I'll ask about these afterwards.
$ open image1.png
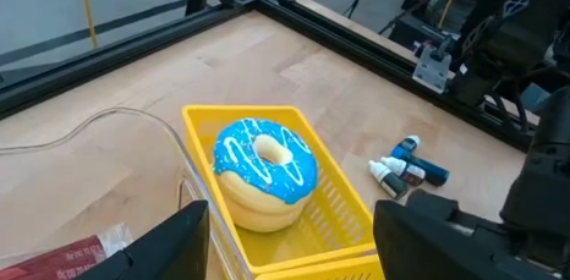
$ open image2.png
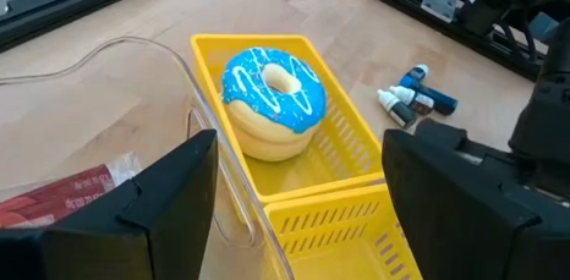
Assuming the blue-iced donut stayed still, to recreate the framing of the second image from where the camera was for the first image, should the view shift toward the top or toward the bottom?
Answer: toward the bottom
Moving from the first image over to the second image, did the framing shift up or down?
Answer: down
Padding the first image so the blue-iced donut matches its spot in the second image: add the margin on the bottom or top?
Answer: bottom
